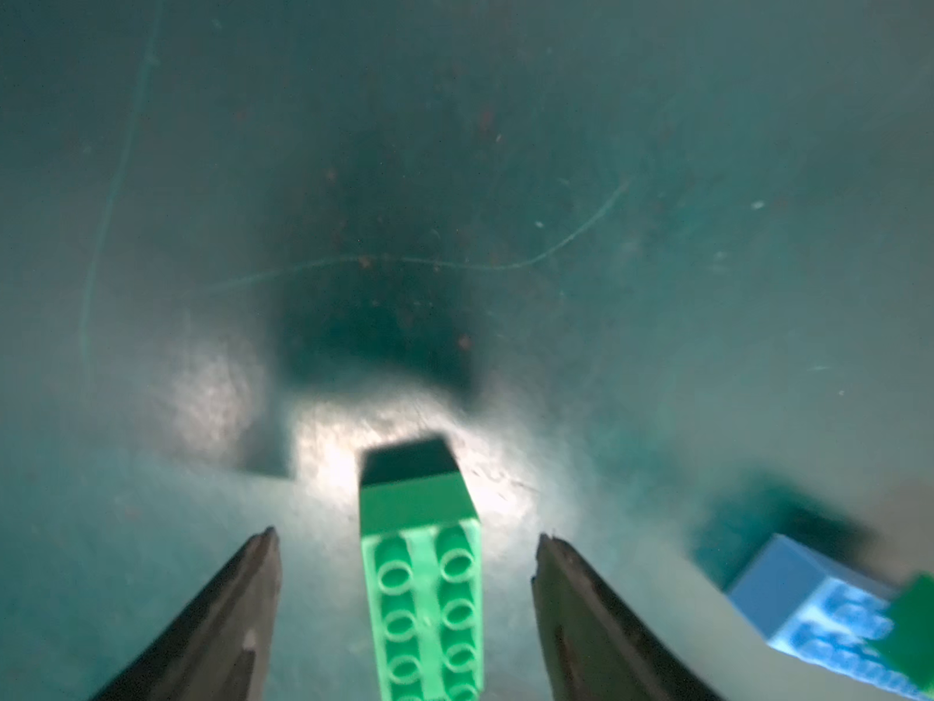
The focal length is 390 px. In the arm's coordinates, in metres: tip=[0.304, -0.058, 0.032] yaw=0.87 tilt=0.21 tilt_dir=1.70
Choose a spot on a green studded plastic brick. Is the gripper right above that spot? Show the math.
Green studded plastic brick: pixel (420, 527)
Where the gripper would land: (409, 556)
Error right in the image ≈ 0.003 m
Error up in the image ≈ 0.005 m
Image right, in the arm's axes = (cos(yaw), sin(yaw)) = (cos(0.87), sin(0.87)) = (0.645, 0.764)
Image up, in the arm's axes = (-sin(yaw), cos(yaw)) = (-0.764, 0.645)
Move = error right × image right + error up × image up = 0.003 × (0.645, 0.764) + 0.005 × (-0.764, 0.645) = (-0.002, 0.006) m
New position = tip + move = (0.304, -0.058) + (-0.002, 0.006) = (0.302, -0.052) m
Distance to move = √((-0.002)² + 0.006²) = 0.006 m
Lined up (within 0.02 m)? 0.006 < 0.02, so yes
